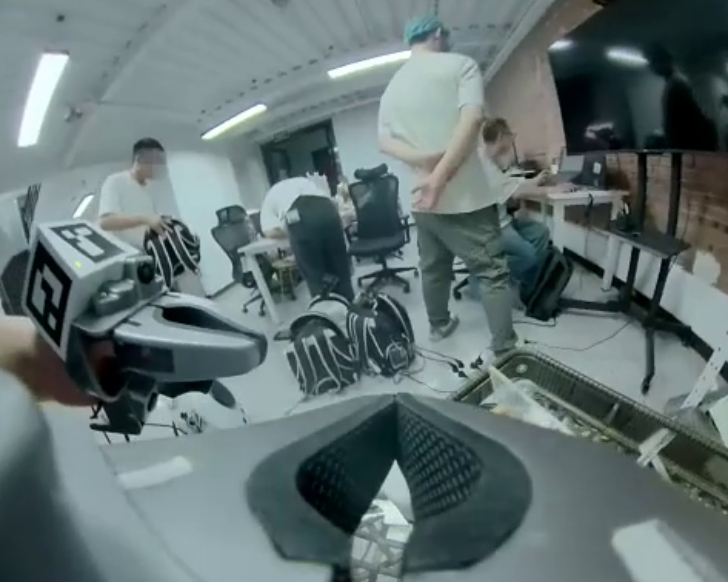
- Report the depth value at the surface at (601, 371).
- 79.3 cm.
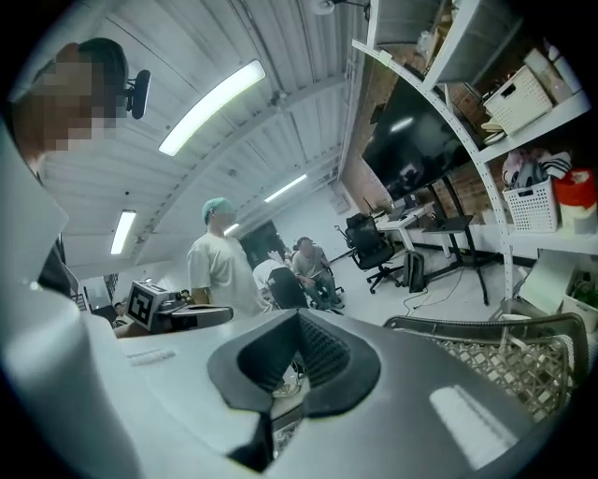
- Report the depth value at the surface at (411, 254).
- 134.7 cm.
